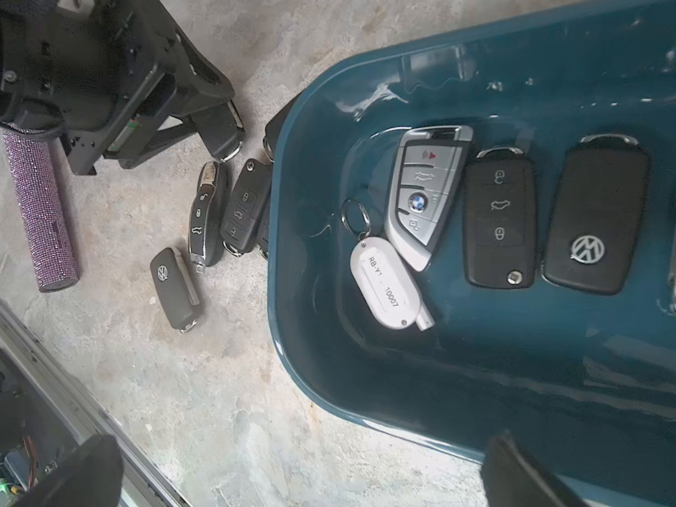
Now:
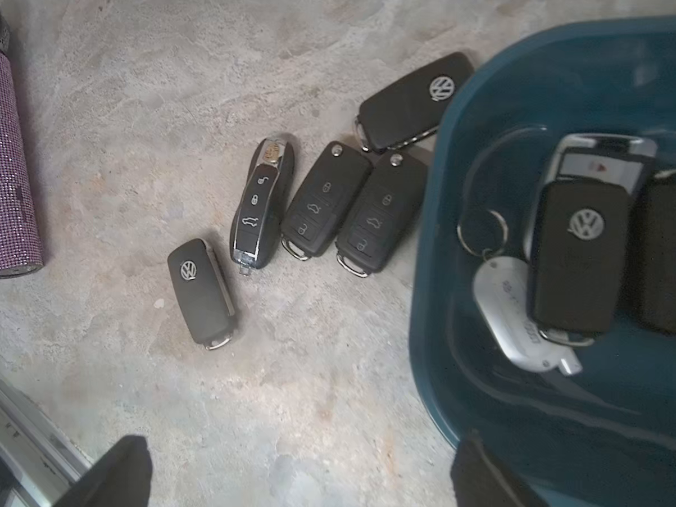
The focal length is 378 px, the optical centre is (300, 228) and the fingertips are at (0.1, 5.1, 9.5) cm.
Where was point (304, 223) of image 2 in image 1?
[233, 227]
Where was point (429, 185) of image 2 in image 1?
[273, 191]
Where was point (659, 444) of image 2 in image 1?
[494, 381]
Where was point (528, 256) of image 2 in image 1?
[387, 234]
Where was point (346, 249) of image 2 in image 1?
[263, 244]
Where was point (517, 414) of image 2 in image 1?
[388, 365]
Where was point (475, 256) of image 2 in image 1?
[355, 239]
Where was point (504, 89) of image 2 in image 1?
[329, 110]
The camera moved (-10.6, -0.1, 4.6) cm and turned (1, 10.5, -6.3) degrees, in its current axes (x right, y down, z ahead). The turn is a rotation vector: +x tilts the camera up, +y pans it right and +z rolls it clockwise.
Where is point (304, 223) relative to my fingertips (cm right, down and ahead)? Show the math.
Same point in image 1: (233, 227)
Lens distortion: small
Without the rotation = (233, 227) rotated by (-1, -10.5, 6.3) degrees = (159, 222)
Parallax in x = 159 - 304 = -145 px
Pixels from centre = 159 - 300 = -141 px
Depth = (focal length × move right - pixels from centre × move ahead) / parallax = (378 × (-10.6) - (-141) × 4.6) / (-145) = (-4006.8 - (-648.6)) / (-145) = -3358.2 / (-145) = 23.2 cm
Right of the camera = (x - centre x) × depth / focal length = (304 - 300) × 23.2 / 378 = 0.2 cm
Down from the camera = (y - centre y) × depth / focal length = (223 - 228) × 23.2 / 378 = -0.3 cm
From the fingertips = (right, down, depth) - fingertips = (0.2, -0.3, 23.2) - (0.1, 5.1, 9.5) = (0.1, -5.4, 13.7) cm
Would the fingertips close on that exact spot? no
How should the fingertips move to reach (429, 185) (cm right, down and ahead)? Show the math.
Same point in image 1: (273, 191)
Lens distortion: small
Without the rotation = (273, 191) rotated by (-1, -10.5, 6.3) degrees = (206, 190)
Parallax in x = 206 - 429 = -223 px
Pixels from centre = 206 - 300 = -94 px
Depth = (focal length × move right - pixels from centre × move ahead) / parallax = (378 × (-10.6) - (-94) × 4.6) / (-223) = (-4006.8 - (-432.4)) / (-223) = -3574.4 / (-223) = 16.0 cm
Right of the camera = (x - centre x) × depth / focal length = (429 - 300) × 16.0 / 378 = 5.5 cm
Down from the camera = (y - centre y) × depth / focal length = (185 - 228) × 16.0 / 378 = -1.8 cm
From the fingertips = (right, down, depth) - fingertips = (5.5, -1.8, 16.0) - (0.1, 5.1, 9.5) = (5.4, -6.9, 6.5) cm
Would the fingertips close on that exact spot? no
